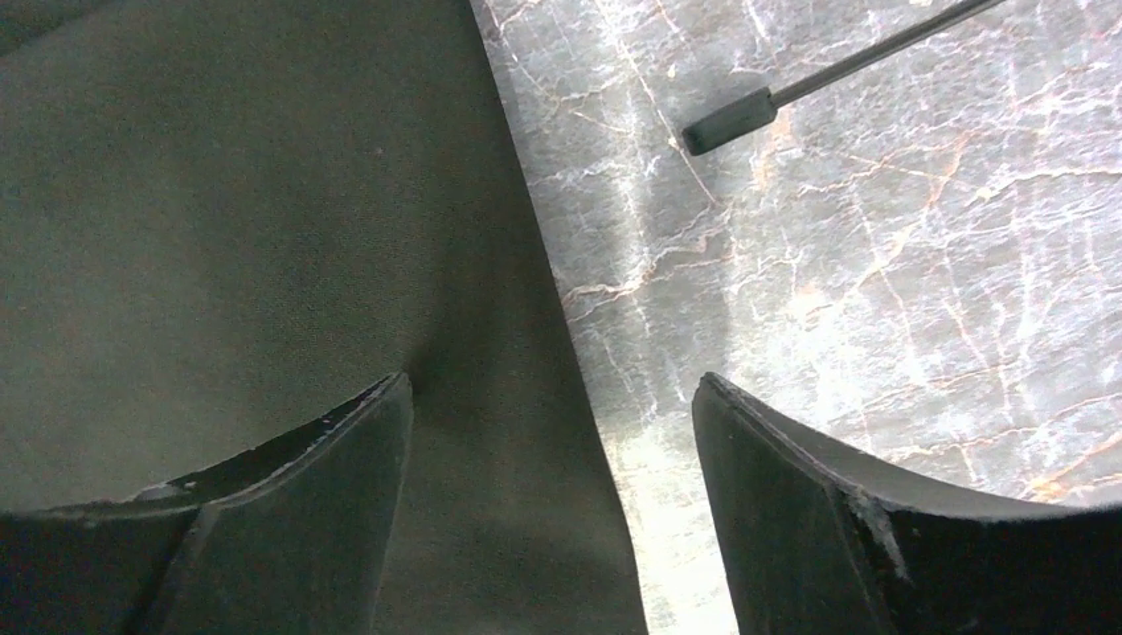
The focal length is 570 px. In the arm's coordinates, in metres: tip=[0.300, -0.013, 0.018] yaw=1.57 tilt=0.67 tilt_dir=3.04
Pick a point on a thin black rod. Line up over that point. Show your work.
Thin black rod: at (925, 29)
Where the gripper would land: (550, 377)
Offset right in the image ≈ 0.095 m
Offset up in the image ≈ 0.089 m
Image right, in the arm's axes = (cos(yaw), sin(yaw)) = (cos(1.57), sin(1.57)) = (0.001, 1.000)
Image up, in the arm's axes = (-sin(yaw), cos(yaw)) = (-1.000, 0.001)
Move = offset right × image right + offset up × image up = 0.095 × (0.001, 1.000) + 0.089 × (-1.000, 0.001) = (-0.089, 0.095) m
Goal = tip + move = (0.300, -0.013) + (-0.089, 0.095) = (0.211, 0.082) m
Distance to move = √((-0.089)² + 0.095²) = 0.130 m
Lined up to begin with (within 0.02 m)? 0.130 ≥ 0.02, so no
